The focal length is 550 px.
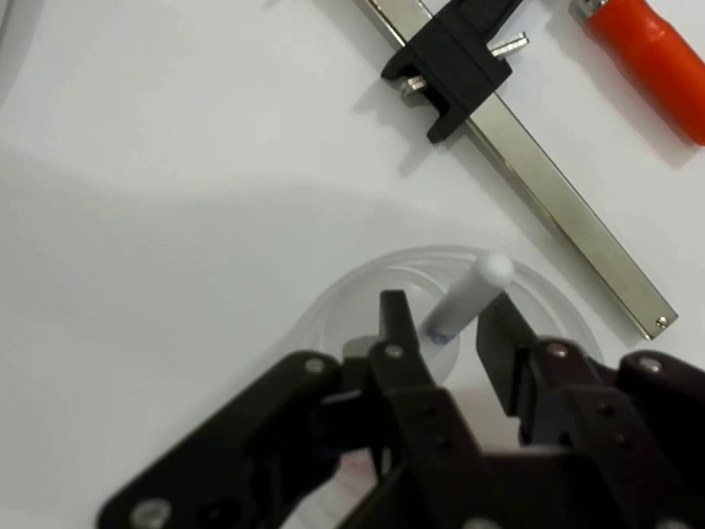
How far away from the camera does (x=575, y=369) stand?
4.74 inches

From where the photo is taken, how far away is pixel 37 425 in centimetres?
25.1

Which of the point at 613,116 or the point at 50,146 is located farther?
the point at 613,116

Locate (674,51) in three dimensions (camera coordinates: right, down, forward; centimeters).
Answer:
(14.5, -9.6, 24.8)

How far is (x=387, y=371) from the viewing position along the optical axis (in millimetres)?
118

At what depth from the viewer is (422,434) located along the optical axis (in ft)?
0.298

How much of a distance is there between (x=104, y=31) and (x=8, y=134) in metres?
0.063

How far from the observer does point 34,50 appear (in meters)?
0.240

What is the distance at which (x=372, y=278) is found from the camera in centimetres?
26.0

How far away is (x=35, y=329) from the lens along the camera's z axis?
24.8 cm

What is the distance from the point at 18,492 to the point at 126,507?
0.725ft

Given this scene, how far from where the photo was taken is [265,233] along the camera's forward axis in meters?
0.254

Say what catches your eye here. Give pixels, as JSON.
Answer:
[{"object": "slim blue-purple marker", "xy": [468, 298]}]

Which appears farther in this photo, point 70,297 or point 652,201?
point 652,201

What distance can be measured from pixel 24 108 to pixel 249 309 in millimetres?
134

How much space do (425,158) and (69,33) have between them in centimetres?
16.9

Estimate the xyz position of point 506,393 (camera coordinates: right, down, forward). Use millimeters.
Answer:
(41, 34, 146)
